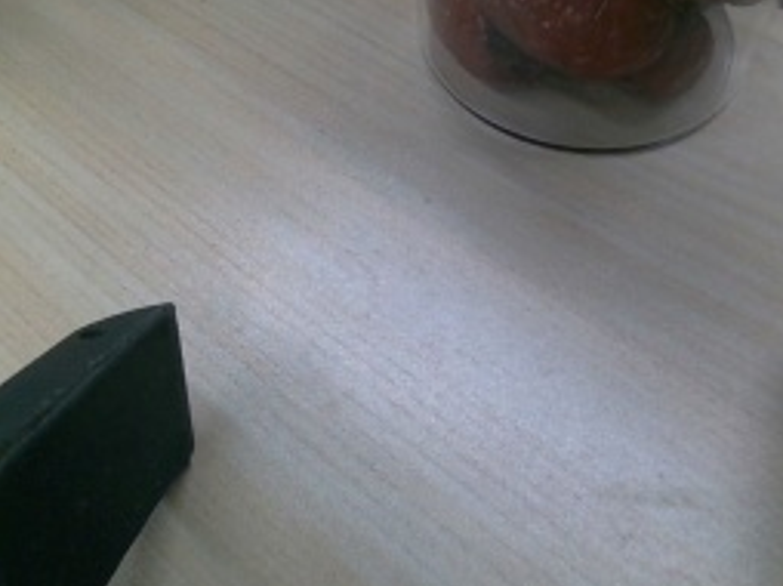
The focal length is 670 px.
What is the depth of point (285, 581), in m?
0.09
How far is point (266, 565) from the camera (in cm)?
9.0
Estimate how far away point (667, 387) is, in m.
0.10
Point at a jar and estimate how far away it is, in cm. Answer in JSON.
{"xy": [596, 16], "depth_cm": 9.8}
